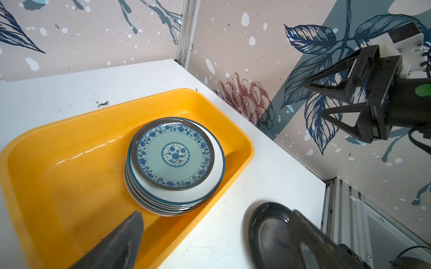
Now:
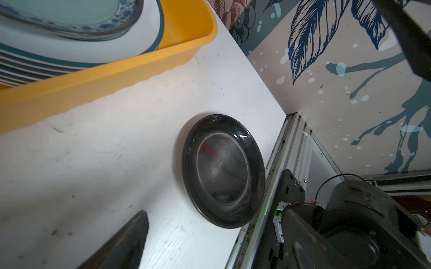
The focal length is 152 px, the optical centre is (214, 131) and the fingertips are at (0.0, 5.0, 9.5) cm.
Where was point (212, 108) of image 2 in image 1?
[260, 196]
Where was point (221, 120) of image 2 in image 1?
[268, 208]
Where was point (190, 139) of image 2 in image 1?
[251, 226]
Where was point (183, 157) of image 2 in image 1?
[249, 242]
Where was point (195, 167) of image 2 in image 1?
[259, 249]
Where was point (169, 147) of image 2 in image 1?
[237, 236]
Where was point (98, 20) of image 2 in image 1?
[190, 175]
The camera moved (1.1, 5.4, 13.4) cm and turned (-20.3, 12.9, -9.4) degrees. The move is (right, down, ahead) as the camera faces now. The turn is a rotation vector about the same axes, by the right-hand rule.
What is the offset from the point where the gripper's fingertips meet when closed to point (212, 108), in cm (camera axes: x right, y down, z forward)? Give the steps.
Match in image 1: (260, 196)
Lens distortion: small, but non-square pixels can throw off triangulation
Estimated depth ~ 26.3 cm
Right of the camera ~ -0.3 cm
Down from the camera ~ -3.8 cm
From the fingertips = (right, down, depth) - fingertips = (-0.3, -3.8, 26.3) - (0.0, 5.0, 9.5) = (-0.3, -8.8, 16.8) cm
Between the fingers? no
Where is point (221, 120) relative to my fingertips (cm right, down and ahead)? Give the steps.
Match in image 1: (268, 208)
Lens distortion: small, but non-square pixels can throw off triangulation
Estimated depth ~ 23.6 cm
Right of the camera = (x - centre x) * depth / focal length = (221 - 214) * 23.6 / 152 = 1.1 cm
Down from the camera = (y - centre y) * depth / focal length = (120 - 131) * 23.6 / 152 = -1.7 cm
From the fingertips = (right, down, depth) - fingertips = (1.1, -1.7, 23.6) - (0.0, 5.0, 9.5) = (1.1, -6.7, 14.1) cm
Between the fingers? no
